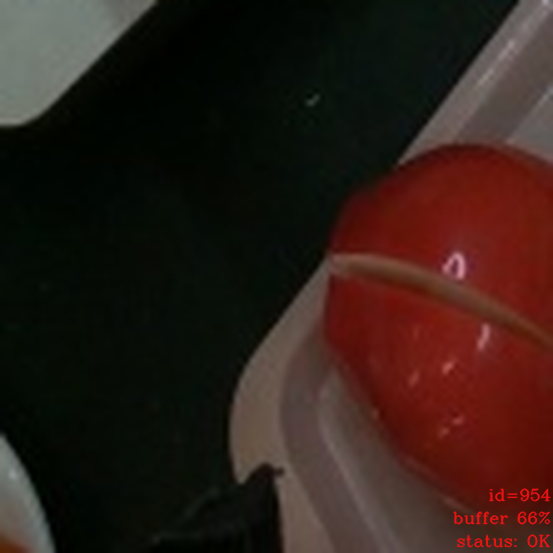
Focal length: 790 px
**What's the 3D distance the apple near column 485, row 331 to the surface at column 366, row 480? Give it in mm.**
59

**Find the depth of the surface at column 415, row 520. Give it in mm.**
172

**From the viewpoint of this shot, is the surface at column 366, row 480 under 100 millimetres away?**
No.

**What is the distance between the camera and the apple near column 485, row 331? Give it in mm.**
128

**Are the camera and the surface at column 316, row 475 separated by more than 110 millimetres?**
Yes.

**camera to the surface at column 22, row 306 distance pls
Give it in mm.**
219

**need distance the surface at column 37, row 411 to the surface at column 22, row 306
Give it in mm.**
22

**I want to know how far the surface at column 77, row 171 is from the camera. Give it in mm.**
219

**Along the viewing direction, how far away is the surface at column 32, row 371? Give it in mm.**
215

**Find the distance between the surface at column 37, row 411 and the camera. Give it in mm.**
212

